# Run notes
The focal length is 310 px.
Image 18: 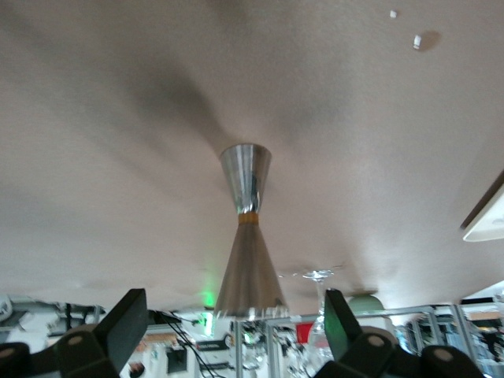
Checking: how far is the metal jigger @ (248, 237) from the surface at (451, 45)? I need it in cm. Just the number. 15.3
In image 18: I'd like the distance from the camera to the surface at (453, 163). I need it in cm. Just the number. 26.0
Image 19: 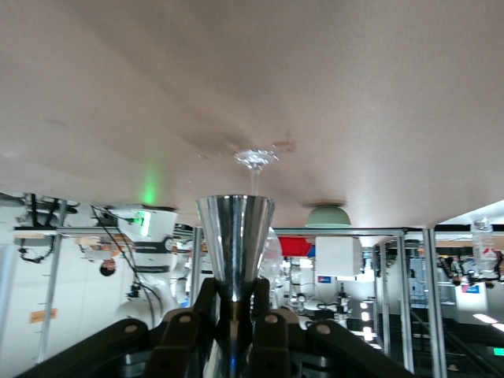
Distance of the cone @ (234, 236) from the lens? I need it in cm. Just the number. 13.8
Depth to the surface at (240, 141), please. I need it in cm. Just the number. 39.6
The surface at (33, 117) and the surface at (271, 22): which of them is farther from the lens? surface at (33, 117)
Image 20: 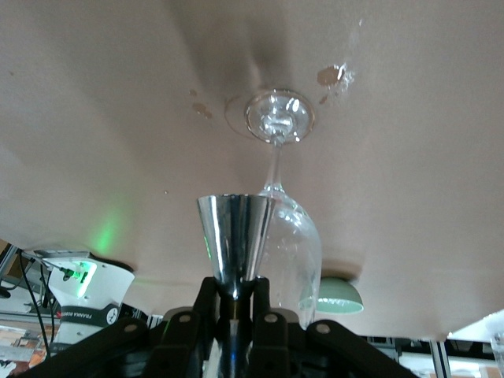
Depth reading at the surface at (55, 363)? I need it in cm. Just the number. 9.2
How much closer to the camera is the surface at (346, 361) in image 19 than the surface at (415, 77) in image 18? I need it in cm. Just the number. 7.6
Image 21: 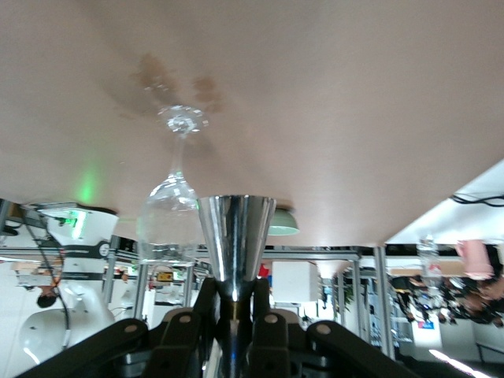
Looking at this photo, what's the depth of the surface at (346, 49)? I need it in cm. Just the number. 29.2
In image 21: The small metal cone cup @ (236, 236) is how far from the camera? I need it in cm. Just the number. 13.9
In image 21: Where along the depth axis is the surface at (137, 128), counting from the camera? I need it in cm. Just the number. 44.9
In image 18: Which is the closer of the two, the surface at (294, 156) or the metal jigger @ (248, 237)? metal jigger @ (248, 237)
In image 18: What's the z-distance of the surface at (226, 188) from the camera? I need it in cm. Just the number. 27.8
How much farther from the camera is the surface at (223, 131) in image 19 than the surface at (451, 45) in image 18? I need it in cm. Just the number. 21.2
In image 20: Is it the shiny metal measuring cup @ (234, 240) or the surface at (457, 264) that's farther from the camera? surface at (457, 264)
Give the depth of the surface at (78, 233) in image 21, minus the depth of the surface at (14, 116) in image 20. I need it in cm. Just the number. 53.7
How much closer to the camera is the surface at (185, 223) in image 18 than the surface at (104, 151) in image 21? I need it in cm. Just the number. 17.8
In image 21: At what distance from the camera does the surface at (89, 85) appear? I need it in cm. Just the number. 35.6
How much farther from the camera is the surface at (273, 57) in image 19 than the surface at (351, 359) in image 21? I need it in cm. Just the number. 12.7
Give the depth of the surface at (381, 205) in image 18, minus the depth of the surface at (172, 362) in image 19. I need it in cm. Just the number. 24.8
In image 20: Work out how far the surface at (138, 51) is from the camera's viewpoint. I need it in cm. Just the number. 25.6
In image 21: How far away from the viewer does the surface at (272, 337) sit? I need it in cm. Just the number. 10.5
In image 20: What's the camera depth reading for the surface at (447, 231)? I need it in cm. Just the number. 45.8
